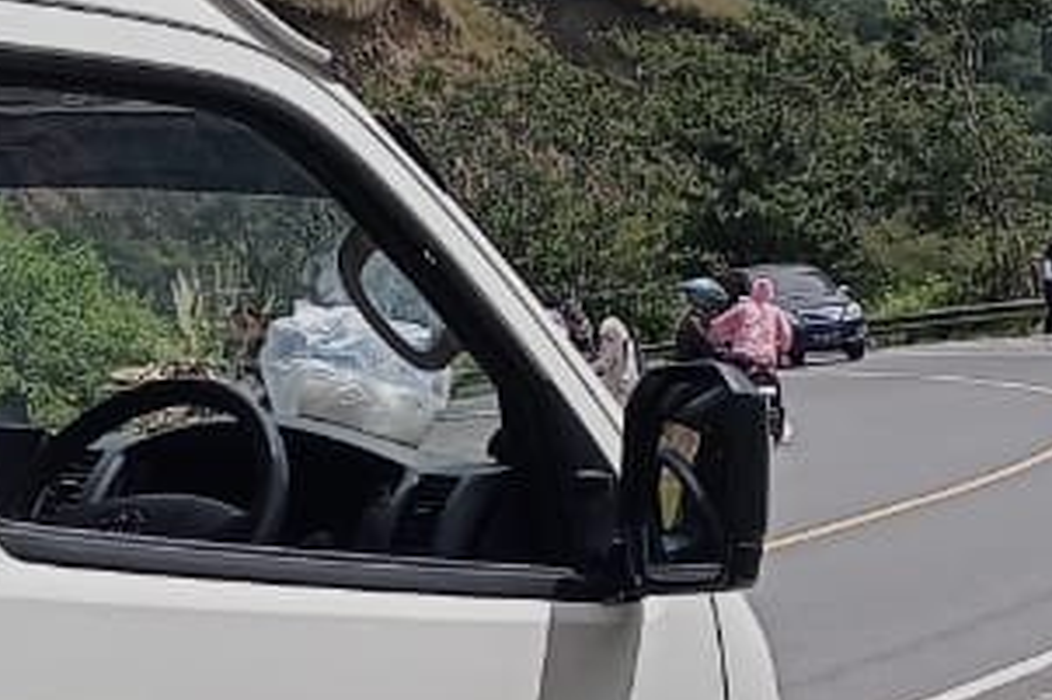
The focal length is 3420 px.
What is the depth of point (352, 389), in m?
4.02
